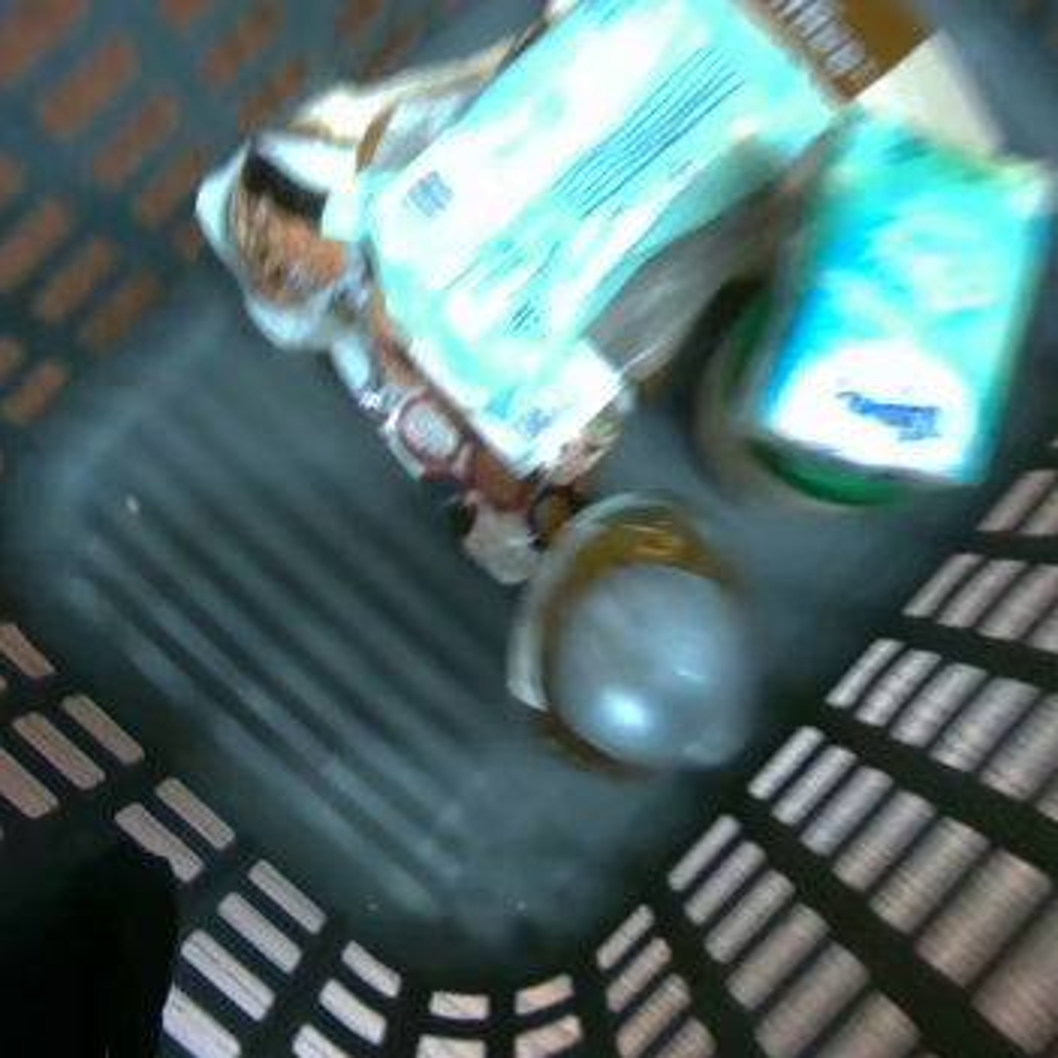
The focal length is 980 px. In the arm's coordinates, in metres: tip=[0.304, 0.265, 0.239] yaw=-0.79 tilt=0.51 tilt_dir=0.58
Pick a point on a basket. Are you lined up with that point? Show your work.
Basket: at (76, 598)
Spot straight below the gripper: (577, 770)
Offset right in the image ≈ -0.144 m
Offset up in the image ≈ 0.026 m
Image right, in the arm's axes = (cos(yaw), sin(yaw)) = (cos(-0.79), sin(-0.79)) = (0.704, -0.710)
Image up, in the arm's axes = (-sin(yaw), cos(yaw)) = (0.710, 0.704)
Move = offset right × image right + offset up × image up = -0.144 × (0.704, -0.710) + 0.026 × (0.710, 0.704) = (-0.083, 0.121) m
New position = tip + move = (0.304, 0.265) + (-0.083, 0.121) = (0.221, 0.386) m
Distance to move = √((-0.083)² + 0.121²) = 0.147 m
Lined up (within 0.02 m)? 0.147 ≥ 0.02, so no
